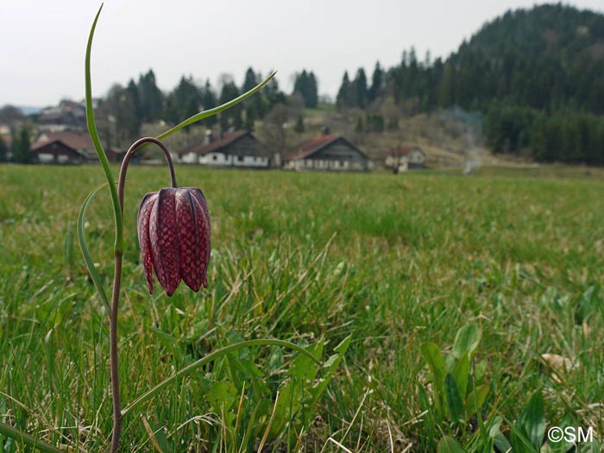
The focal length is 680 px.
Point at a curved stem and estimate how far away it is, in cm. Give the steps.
Position in the image: (116, 290)
Edge pixels: (111, 450), (145, 137)
Apparent size = sqrt((145 - 111)^2 + (450 - 137)^2) = 315 px
True size: about 11.4 cm
Distance = focal length * true size / apparent size = 680 * 11.4 / 315 = 24.6 cm
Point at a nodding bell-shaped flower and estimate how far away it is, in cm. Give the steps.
Position in the image: (174, 237)
Edge pixels: (171, 295), (172, 187)
Apparent size = sqrt((172 - 171)^2 + (295 - 187)^2) = 108 px
True size: about 4.1 cm
Distance = focal length * true size / apparent size = 680 * 4.1 / 108 = 25.8 cm
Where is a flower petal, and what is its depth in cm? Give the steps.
Position in the image: (165, 240)
Edge pixels: (162, 189), (168, 295)
Apparent size = sqrt((168 - 162)^2 + (295 - 189)^2) = 106 px
True size: about 4.0 cm
Distance = focal length * true size / apparent size = 680 * 4.0 / 106 = 25.7 cm
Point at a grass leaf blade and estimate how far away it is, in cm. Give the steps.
Position in the image: (98, 142)
Edge pixels: (102, 4), (119, 251)
Apparent size = sqrt((119 - 102)^2 + (251 - 4)^2) = 248 px
True size: about 8.3 cm
Distance = focal length * true size / apparent size = 680 * 8.3 / 248 = 22.8 cm
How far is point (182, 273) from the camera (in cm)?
25.7
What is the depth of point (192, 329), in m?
0.38
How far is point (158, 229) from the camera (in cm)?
25.5
